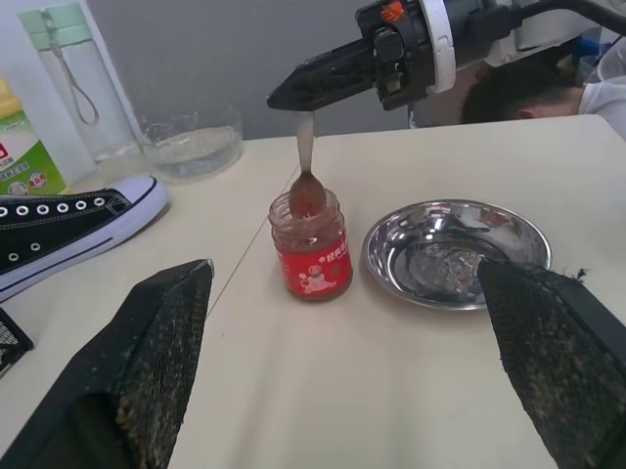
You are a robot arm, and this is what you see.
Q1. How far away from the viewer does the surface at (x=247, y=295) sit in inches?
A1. 13.4

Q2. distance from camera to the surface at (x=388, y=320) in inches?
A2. 11.3

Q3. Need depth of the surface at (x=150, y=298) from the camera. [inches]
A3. 2.8

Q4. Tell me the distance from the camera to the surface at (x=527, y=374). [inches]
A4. 3.1

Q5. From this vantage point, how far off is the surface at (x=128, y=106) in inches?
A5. 30.8

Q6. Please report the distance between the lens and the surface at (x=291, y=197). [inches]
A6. 11.1

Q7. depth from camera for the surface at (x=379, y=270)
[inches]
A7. 12.1

